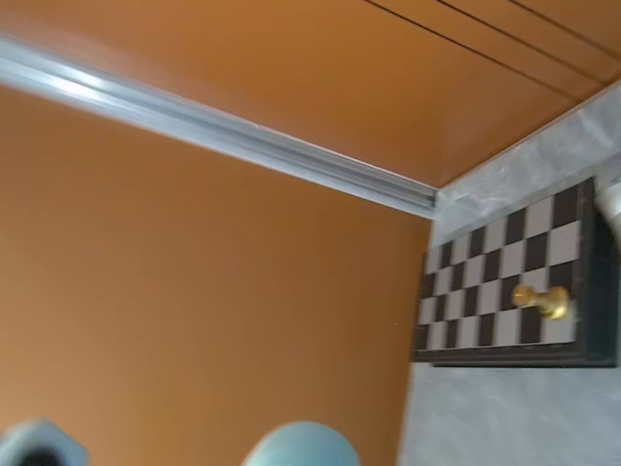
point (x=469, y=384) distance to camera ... 57 cm
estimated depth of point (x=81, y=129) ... 74 cm
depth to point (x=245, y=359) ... 73 cm
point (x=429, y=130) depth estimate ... 67 cm
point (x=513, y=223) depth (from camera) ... 51 cm
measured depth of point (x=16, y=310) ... 67 cm
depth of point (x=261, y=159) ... 80 cm
